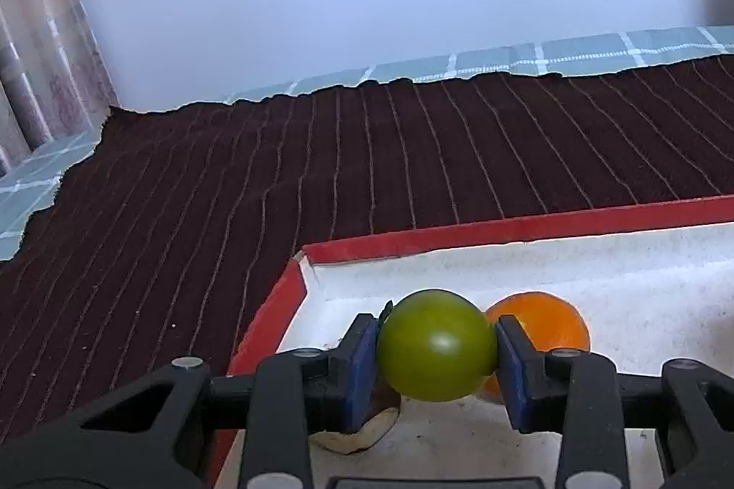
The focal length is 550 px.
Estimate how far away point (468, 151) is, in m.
0.368
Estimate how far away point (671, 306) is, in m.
0.214
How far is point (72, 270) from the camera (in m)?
0.339
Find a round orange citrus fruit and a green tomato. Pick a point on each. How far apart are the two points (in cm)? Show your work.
Round orange citrus fruit: pixel (551, 321), depth ≈ 18.5 cm
Green tomato: pixel (438, 344), depth ≈ 13.0 cm
Gap in the image plane ≈ 4.1 cm
Depth gap = 18.5 - 13.0 = 5.5 cm
Distance = √(gap in the image plane² + depth gap²) = √(4.1² + 5.5²) = 6.9 cm
